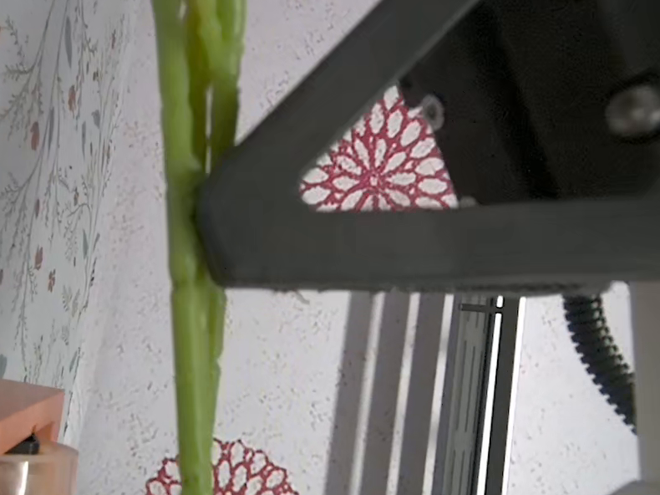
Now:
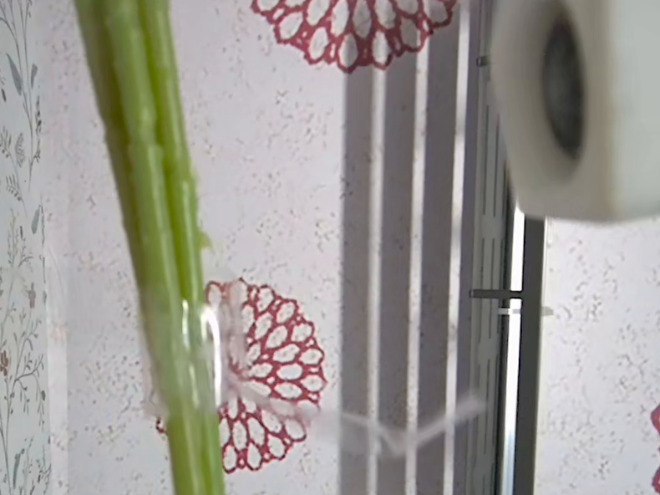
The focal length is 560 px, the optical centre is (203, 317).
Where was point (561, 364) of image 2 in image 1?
out of view
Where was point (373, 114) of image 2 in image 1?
[371, 321]
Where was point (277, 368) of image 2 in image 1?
out of view
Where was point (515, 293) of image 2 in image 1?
out of view
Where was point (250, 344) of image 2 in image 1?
out of view
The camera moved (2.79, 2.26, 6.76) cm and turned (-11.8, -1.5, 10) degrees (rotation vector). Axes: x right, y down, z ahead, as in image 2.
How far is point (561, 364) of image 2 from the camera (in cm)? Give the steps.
Match in image 1: out of view, so can't triangulate
Depth by eye ≈ 51.4 cm
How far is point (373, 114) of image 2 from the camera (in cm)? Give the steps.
Match in image 1: (371, 321)
Lens distortion: small, but non-square pixels can throw off triangulation
Depth by eye ≈ 50.5 cm
